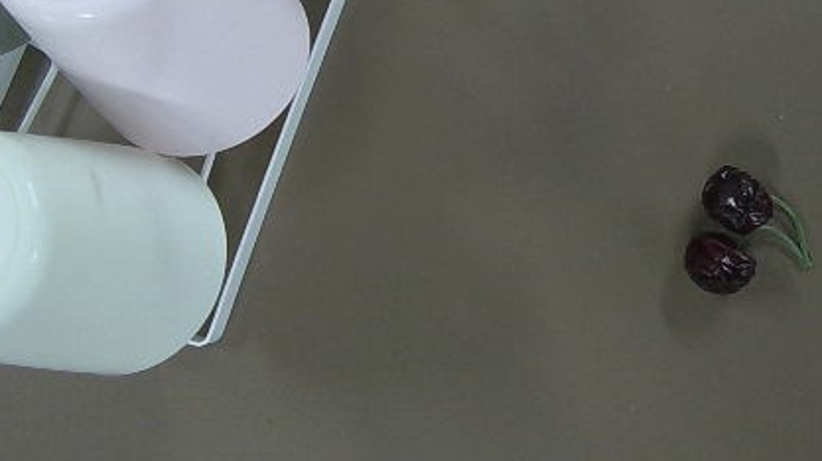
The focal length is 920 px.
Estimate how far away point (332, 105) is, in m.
0.392
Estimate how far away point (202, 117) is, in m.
0.281
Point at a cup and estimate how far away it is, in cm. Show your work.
Location: (48, 253)
Edges: (38, 367), (63, 138)
Span in the image = sqrt((63 - 38)^2 + (367 - 138)^2) = 230 px
Actual span: about 6.2 cm
Depth = focal length * actual span / span in the image = 920 * 6.2 / 230 = 24.8 cm
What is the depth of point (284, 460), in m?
0.369
